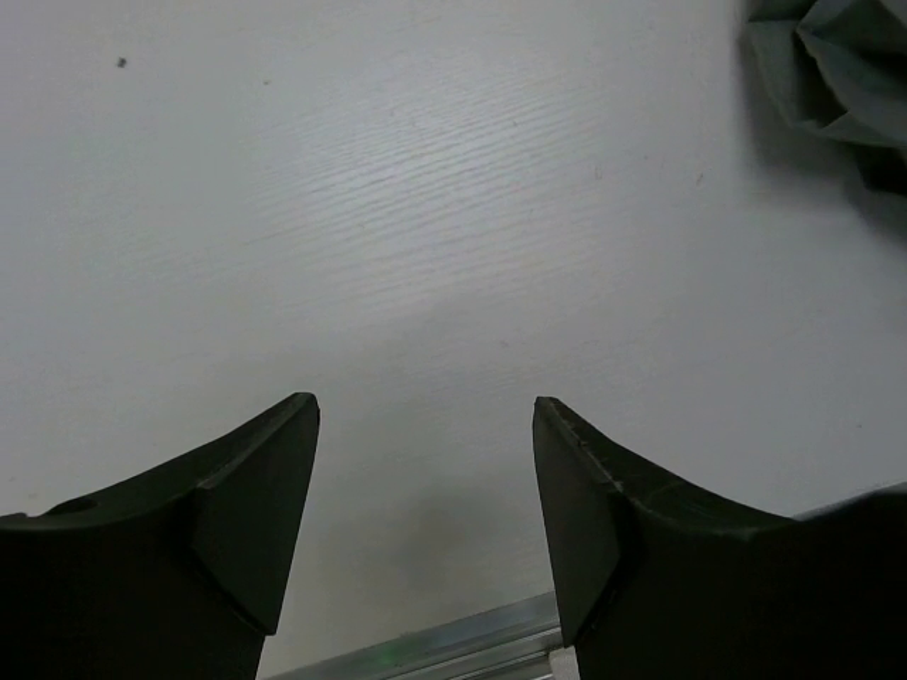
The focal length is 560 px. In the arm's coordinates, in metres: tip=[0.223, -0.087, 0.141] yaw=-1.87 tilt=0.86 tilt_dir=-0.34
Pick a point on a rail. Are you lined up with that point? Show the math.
Rail: pixel (425, 652)
Where the gripper would land if it went straight down: (422, 371)
Error right in the picture ≈ 0.003 m
Error up in the picture ≈ -0.148 m
Picture right, in the arm's axes = (cos(yaw), sin(yaw)) = (cos(-1.87), sin(-1.87)) = (-0.295, -0.956)
Picture up, in the arm's axes = (-sin(yaw), cos(yaw)) = (0.956, -0.295)
Move = error right * picture right + error up * picture up = 0.003 * (-0.295, -0.956) + (-0.148) * (0.956, -0.295) = (-0.142, 0.041) m
Target = tip + move = (0.223, -0.087) + (-0.142, 0.041) = (0.081, -0.046) m
Length of the move = sqrt((-0.142)^2 + 0.041^2) = 0.148 m
Lined up (within 0.02 m)? 0.148 >= 0.02, so no
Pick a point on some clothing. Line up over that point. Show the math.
Clothing: pixel (836, 71)
Where the gripper would land if it went straight down: (422, 371)
Error right in the picture ≈ 0.194 m
Error up in the picture ≈ 0.142 m
Picture right, in the arm's axes = (cos(yaw), sin(yaw)) = (cos(-1.87), sin(-1.87)) = (-0.295, -0.956)
Picture up, in the arm's axes = (-sin(yaw), cos(yaw)) = (0.956, -0.295)
Move = error right * picture right + error up * picture up = 0.194 * (-0.295, -0.956) + 0.142 * (0.956, -0.295) = (0.079, -0.227) m
Target = tip + move = (0.223, -0.087) + (0.079, -0.227) = (0.302, -0.314) m
Length of the move = sqrt(0.079^2 + (-0.227)^2) = 0.240 m
Lined up to begin with (within 0.02 m)? 0.240 >= 0.02, so no
